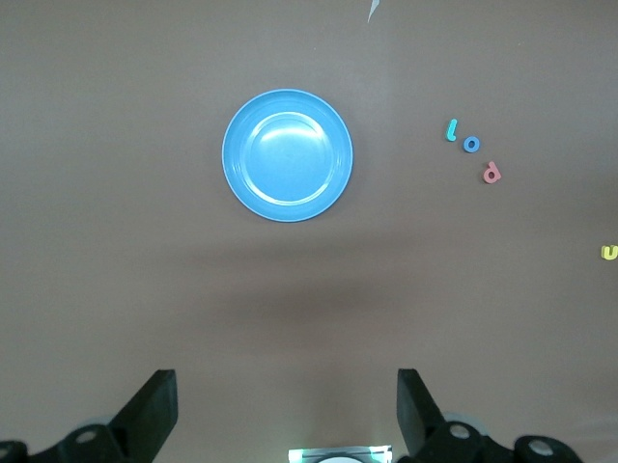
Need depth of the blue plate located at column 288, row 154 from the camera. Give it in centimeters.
Around 58.5 centimetres.

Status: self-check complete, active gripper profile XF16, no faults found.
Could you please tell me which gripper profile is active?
The active gripper profile is XF16.

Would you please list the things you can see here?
I can see a blue plate, several small colourful letter shapes, two dark gripper fingers and a partly visible shiny object at the bottom edge.

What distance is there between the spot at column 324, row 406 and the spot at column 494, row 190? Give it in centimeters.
Around 48.1 centimetres.

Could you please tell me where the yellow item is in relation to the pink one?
Below and to its right

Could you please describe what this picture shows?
A robot gripper's two dark fingers are at the bottom edge, above a plain greyish-brown surface with a blue plate and a few small colourful letter shapes on it.

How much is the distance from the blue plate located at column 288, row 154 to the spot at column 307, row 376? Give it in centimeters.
Around 38.9 centimetres.

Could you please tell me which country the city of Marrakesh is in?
Marrakesh is in Morocco.

